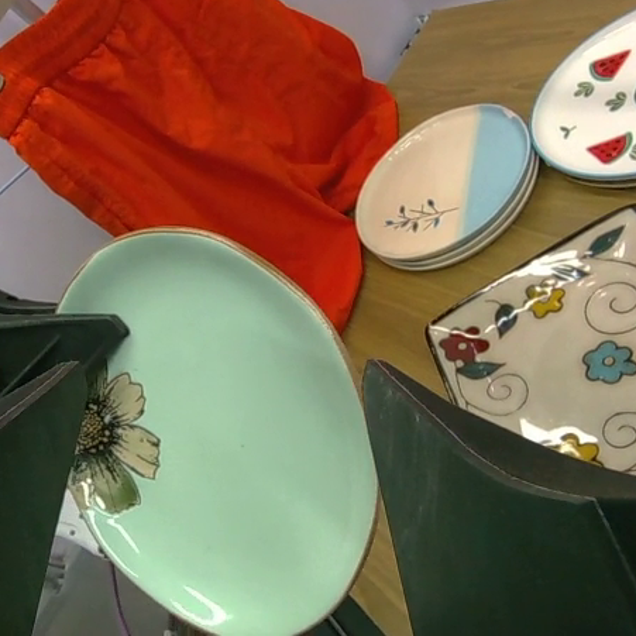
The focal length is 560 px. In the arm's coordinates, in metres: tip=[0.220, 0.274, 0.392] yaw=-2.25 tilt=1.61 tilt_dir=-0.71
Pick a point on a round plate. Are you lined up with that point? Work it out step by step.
Round plate: at (226, 481)
Spot straight below the gripper: (632, 615)
Offset right in the picture ~ -0.091 m
Offset up in the picture ~ 0.030 m
Picture right, in the arm's axes = (cos(yaw), sin(yaw)) = (cos(-2.25), sin(-2.25)) = (-0.628, -0.778)
Picture up, in the arm's axes = (-sin(yaw), cos(yaw)) = (0.778, -0.628)
Move = offset right * picture right + offset up * picture up = -0.091 * (-0.628, -0.778) + 0.030 * (0.778, -0.628) = (0.080, 0.052) m
Goal = tip + move = (0.220, 0.274) + (0.080, 0.052) = (0.300, 0.326) m
Length of the move = sqrt(0.080**2 + 0.052**2) = 0.095 m
Lined up (within 0.02 m)? 0.095 >= 0.02, so no
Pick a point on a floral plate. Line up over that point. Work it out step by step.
Floral plate: at (570, 353)
Spot straight below the gripper: (632, 615)
Offset right in the picture ~ 0.037 m (measured parallel to the ground, though from here the point appears left of the landing spot)
Offset up in the picture ~ 0.185 m
Picture right, in the arm's axes = (cos(yaw), sin(yaw)) = (cos(-2.25), sin(-2.25)) = (-0.628, -0.778)
Picture up, in the arm's axes = (-sin(yaw), cos(yaw)) = (0.778, -0.628)
Move = offset right * picture right + offset up * picture up = 0.037 * (-0.628, -0.778) + 0.185 * (0.778, -0.628) = (0.121, -0.145) m
Goal = tip + move = (0.220, 0.274) + (0.121, -0.145) = (0.341, 0.129) m
Length of the move = sqrt(0.121**2 + (-0.145)**2) = 0.189 m
Lined up before moving (within 0.02 m)? 0.189 >= 0.02, so no
